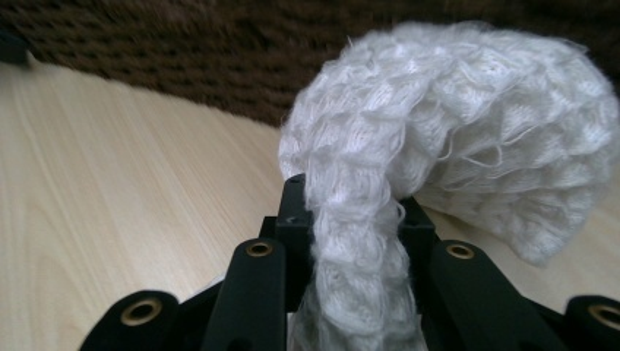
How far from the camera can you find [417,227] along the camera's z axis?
0.245 feet

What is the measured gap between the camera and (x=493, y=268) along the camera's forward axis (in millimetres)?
65

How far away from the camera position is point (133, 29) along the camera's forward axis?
0.171m

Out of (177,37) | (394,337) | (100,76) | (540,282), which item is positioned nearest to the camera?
(394,337)

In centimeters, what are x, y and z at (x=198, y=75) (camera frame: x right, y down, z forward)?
(-6.4, -5.9, 18.3)

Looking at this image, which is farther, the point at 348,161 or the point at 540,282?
the point at 540,282

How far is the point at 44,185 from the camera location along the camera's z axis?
191mm

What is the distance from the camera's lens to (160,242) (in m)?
0.163

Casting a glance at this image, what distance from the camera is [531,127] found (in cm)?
7.5

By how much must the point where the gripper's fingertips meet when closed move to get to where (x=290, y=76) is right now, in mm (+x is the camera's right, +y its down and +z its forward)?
(-18, -56, 38)

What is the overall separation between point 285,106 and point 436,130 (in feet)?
0.359

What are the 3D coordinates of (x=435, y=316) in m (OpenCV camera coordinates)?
(0.026, 0.028, 0.064)

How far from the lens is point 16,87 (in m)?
0.244

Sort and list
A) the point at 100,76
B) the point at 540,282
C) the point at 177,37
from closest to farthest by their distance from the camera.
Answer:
the point at 540,282 < the point at 177,37 < the point at 100,76

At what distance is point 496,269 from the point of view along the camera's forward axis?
0.064m

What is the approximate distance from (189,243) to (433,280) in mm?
130

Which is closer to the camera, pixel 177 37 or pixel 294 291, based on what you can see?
pixel 294 291

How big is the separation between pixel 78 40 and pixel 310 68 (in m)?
0.169

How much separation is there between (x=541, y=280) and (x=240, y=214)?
141mm

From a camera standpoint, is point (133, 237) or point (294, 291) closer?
point (294, 291)

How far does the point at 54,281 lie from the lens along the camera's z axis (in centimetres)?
15.8

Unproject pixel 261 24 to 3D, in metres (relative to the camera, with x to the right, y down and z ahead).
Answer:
(-0.020, -0.063, 0.130)

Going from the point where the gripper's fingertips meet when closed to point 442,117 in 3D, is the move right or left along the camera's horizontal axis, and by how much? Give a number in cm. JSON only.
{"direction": "right", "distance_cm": 2.2}

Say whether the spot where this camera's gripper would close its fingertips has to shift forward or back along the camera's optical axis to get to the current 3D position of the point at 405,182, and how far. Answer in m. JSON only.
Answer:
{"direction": "back", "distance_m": 0.036}

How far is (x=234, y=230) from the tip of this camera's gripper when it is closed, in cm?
7.1

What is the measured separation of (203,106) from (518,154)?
18.5cm

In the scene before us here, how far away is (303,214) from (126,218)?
0.135 metres
